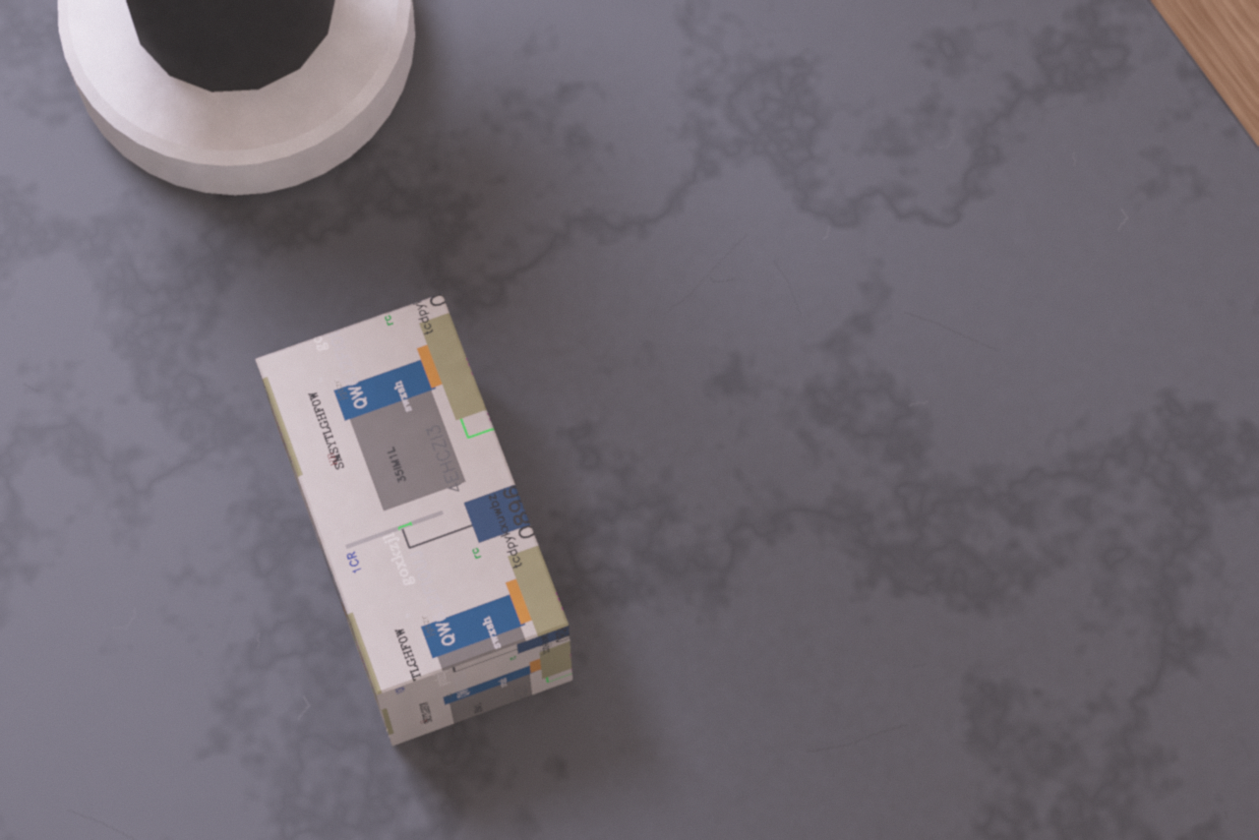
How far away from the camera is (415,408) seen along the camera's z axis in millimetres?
1108

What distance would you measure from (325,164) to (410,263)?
47 mm

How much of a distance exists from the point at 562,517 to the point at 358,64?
17.7 centimetres

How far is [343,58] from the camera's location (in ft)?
3.91

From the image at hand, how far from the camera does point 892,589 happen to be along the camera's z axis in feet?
3.83

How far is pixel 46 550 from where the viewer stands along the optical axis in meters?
1.17

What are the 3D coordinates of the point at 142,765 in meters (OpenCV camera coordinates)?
(-0.167, 0.118, 1.146)

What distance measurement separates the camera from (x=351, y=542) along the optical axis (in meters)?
1.09

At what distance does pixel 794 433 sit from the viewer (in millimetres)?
1184

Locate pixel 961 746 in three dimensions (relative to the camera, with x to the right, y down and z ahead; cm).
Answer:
(11.4, 11.2, 114.8)

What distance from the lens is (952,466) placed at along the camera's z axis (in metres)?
1.18

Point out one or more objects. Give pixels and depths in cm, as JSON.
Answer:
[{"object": "box", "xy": [418, 518], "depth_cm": 109.6}]

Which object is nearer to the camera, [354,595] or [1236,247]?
[354,595]

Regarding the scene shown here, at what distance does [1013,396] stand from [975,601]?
77 mm

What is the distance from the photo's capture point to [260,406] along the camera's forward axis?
1.19m

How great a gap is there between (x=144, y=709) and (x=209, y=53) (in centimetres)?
22.7

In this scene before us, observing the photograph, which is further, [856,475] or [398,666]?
[856,475]
